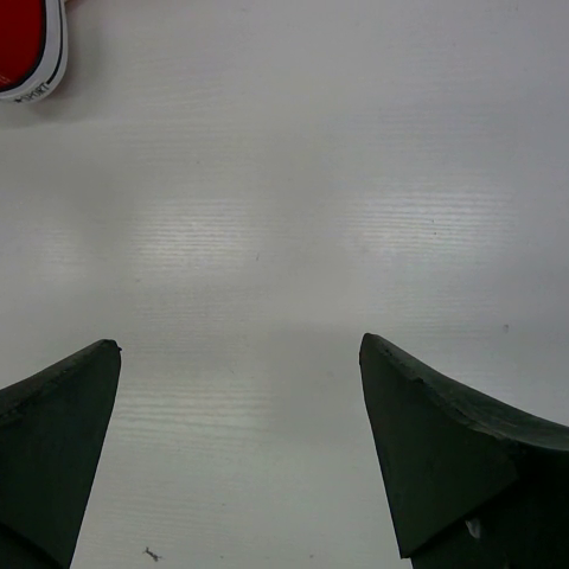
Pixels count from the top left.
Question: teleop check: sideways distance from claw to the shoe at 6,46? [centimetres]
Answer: 12.9 cm left

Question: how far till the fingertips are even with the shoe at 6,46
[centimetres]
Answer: about 18.2 cm

